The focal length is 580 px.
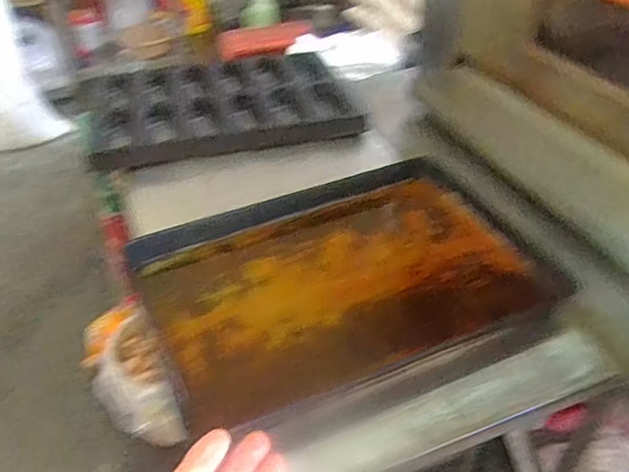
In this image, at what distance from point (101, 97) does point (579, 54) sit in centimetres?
105.4

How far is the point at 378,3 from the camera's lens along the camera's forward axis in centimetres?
251.8

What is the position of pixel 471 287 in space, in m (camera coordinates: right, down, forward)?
(0.240, 0.079, 0.898)

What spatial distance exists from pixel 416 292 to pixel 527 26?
524 mm

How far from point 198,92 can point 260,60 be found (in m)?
0.195

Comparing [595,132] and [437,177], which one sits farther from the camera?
[437,177]

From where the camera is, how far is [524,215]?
41.52 inches

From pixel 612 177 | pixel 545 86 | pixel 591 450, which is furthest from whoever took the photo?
pixel 591 450

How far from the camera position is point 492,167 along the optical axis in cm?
120.5

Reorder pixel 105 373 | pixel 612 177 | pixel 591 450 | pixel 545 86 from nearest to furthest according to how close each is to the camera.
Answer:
pixel 612 177, pixel 545 86, pixel 591 450, pixel 105 373

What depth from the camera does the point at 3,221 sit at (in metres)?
2.314

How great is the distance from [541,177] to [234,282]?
1.985ft

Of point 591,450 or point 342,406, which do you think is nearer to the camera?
point 342,406

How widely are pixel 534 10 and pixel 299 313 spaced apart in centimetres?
65.5

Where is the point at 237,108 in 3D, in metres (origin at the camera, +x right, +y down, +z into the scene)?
(-0.180, -0.299, 1.360)

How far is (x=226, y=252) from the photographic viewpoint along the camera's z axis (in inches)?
37.62

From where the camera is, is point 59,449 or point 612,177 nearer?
point 612,177

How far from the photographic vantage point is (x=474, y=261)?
0.943 meters

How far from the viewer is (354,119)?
1232mm

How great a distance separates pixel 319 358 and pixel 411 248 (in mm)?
273

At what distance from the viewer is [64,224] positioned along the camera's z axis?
88.61 inches

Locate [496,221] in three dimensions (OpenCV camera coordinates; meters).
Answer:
(0.318, -0.025, 1.031)

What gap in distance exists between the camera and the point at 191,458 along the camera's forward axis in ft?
1.030
